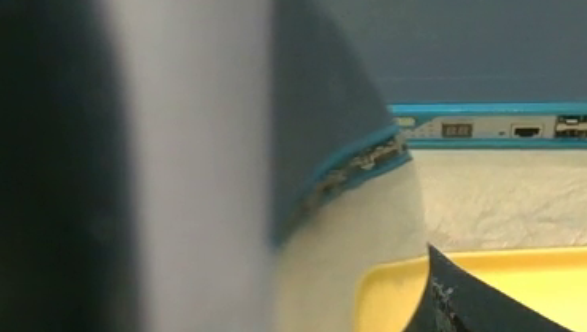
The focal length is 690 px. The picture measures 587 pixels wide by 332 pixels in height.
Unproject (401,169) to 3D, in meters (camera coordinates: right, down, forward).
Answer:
(0.060, 0.002, 0.391)

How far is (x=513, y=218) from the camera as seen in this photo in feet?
1.202

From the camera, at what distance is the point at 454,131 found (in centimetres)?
37.5

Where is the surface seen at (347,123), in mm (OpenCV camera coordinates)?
(29, -24, 380)

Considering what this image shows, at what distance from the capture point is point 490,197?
0.375 meters

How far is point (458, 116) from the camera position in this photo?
36.3cm

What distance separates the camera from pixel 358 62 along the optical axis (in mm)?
383

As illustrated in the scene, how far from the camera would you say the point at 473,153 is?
0.390 m

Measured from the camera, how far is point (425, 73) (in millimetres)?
371

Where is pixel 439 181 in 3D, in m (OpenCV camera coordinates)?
(0.080, 0.009, 0.385)

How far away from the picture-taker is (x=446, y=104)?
0.359 meters

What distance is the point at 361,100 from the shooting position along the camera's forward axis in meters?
0.386
